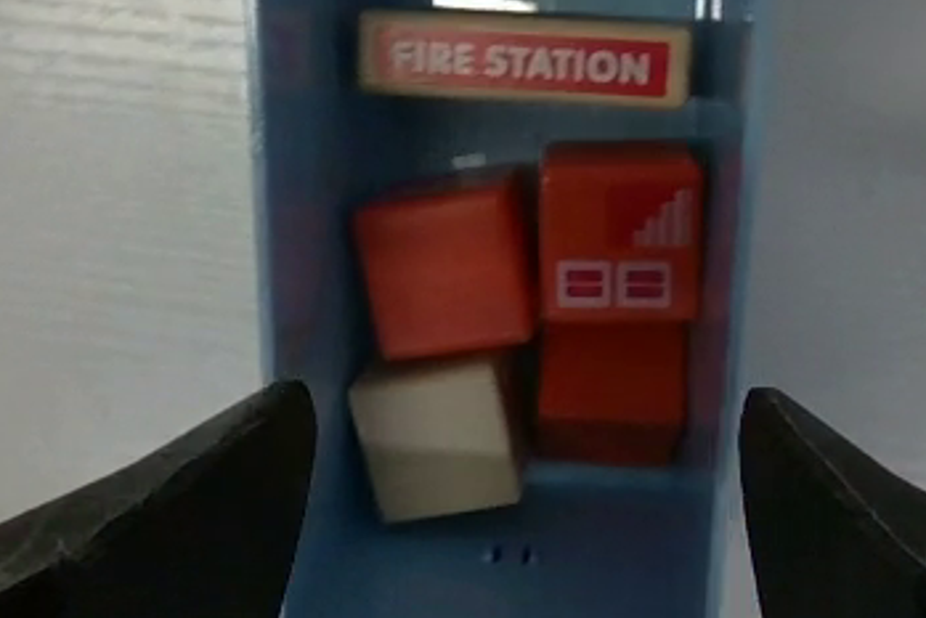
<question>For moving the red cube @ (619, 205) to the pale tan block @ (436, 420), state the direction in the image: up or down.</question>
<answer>Down</answer>
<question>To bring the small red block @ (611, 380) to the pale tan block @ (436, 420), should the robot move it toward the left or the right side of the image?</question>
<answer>Left</answer>
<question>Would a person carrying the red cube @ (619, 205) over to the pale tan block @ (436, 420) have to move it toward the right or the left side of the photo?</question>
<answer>Left</answer>
